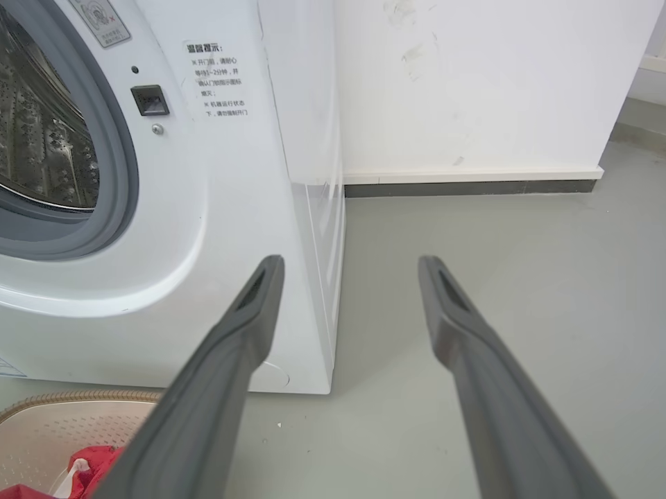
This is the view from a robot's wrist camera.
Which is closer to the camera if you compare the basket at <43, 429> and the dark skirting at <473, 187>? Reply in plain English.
The basket.

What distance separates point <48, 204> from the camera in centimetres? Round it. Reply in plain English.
It's about 45 cm away.

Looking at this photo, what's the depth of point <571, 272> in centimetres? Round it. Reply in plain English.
71 cm or so.

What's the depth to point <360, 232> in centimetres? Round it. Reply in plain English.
The depth is 87 cm.

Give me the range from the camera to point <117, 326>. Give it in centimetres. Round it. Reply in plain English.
Maybe 44 cm.

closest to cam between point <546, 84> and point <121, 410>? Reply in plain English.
Pretty sure it's point <121, 410>.

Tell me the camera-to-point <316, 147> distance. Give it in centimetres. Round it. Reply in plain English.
The depth is 42 cm.

